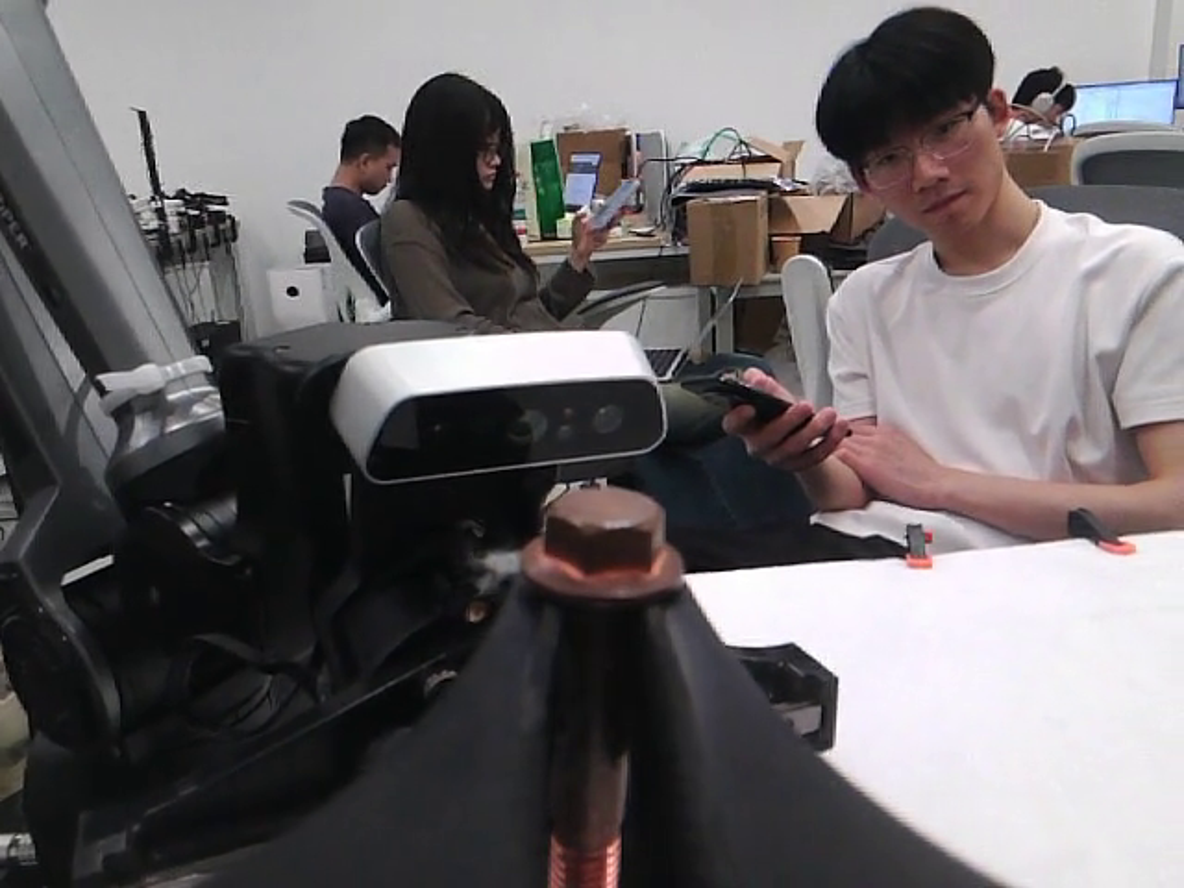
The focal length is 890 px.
Check whether the width of the cardboard box located at x=726, y=226 is under 0.2 m. Reply YES or NO. YES
Estimate depth: the sleeve located at x=1149, y=383. (Unit: metres) No need to be exact. 0.8
Along the viewing direction, how far away is the cardboard box located at x=726, y=226? (Unit: metres) No need to be exact. 2.0
Find the real distance, not the image one, between the cardboard box located at x=726, y=226 and the sleeve located at x=1149, y=383. (Unit: metres) No need to be exact. 1.2
